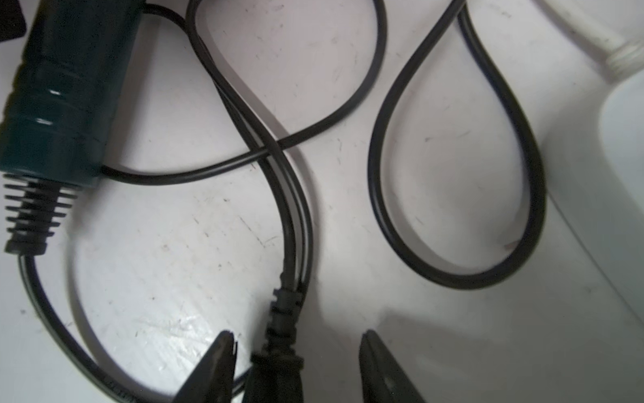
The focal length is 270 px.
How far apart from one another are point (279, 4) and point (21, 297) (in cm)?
17.8

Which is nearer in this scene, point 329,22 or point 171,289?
point 171,289

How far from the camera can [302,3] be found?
0.459ft

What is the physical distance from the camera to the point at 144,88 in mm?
127

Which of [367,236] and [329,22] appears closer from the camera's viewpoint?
[367,236]

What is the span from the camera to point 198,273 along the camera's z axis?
4.43 inches

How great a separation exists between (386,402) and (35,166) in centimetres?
13.7

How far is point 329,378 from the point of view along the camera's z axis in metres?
0.107

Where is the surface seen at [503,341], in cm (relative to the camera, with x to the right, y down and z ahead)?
(6.6, 4.8, 11.0)

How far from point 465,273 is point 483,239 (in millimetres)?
15

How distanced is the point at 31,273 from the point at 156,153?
2.66 inches

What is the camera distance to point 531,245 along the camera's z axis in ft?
0.362

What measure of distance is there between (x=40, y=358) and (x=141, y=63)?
13.2cm

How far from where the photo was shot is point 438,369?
10.8cm

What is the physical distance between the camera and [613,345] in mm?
110

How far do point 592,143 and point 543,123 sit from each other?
0.031 m

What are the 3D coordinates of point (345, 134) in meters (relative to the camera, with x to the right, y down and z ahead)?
(0.010, -0.029, 0.125)

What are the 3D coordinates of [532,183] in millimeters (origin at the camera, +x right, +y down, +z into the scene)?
(84, -7, 118)

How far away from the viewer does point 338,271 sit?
114 mm

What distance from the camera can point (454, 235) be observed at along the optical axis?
0.386ft
